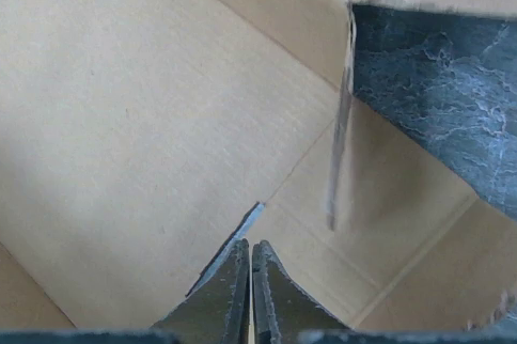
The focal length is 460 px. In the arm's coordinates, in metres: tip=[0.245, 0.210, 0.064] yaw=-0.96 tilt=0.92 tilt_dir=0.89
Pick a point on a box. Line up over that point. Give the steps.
Box: at (98, 105)
Going straight down, the gripper lands at: (295, 234)
Error right in the picture ≈ -0.103 m
Error up in the picture ≈ 0.061 m
Picture right, in the arm's axes = (cos(yaw), sin(yaw)) = (cos(-0.96), sin(-0.96)) = (0.574, -0.819)
Picture up, in the arm's axes = (-sin(yaw), cos(yaw)) = (0.819, 0.574)
Move = error right × picture right + error up × picture up = -0.103 × (0.574, -0.819) + 0.061 × (0.819, 0.574) = (-0.009, 0.119) m
New position = tip + move = (0.245, 0.210) + (-0.009, 0.119) = (0.236, 0.329) m
Length of the move = √((-0.009)² + 0.119²) = 0.119 m
Already lined up (within 0.02 m)? 0.119 ≥ 0.02, so no
